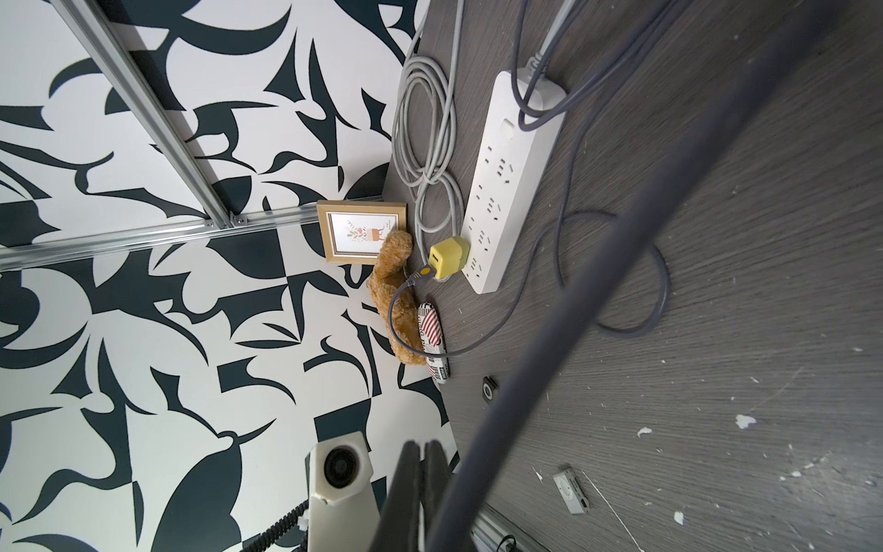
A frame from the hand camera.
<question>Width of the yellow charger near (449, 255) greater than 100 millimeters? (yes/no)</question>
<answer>No</answer>
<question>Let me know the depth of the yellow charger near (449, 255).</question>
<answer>Roughly 38.0 centimeters from the viewpoint.</answer>
